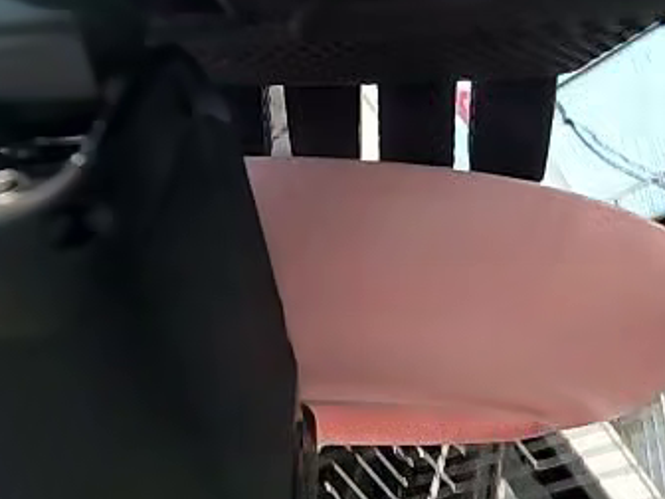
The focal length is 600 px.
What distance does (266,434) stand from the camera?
65 millimetres

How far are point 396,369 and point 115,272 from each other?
0.05m

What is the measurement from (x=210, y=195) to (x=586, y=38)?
0.04 m

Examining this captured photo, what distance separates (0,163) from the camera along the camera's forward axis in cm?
5.1

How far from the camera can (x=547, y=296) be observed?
0.10 metres

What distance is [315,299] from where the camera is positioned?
8.4 cm

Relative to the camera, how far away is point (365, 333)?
0.283 feet

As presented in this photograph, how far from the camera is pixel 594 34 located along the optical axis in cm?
6.1

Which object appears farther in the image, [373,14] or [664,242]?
[664,242]

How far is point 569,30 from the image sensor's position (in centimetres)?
6.0

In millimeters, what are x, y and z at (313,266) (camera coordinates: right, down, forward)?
(-3, 2, 83)

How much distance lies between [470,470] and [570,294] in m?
0.40

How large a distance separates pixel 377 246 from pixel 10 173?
0.160 ft

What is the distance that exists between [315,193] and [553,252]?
0.137ft

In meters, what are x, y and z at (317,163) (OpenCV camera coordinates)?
(-0.002, -0.012, 0.086)

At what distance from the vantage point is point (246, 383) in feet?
0.20

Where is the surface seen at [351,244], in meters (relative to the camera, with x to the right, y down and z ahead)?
(0.003, -0.001, 0.084)

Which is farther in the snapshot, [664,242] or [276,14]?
[664,242]

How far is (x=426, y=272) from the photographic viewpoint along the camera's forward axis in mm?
89
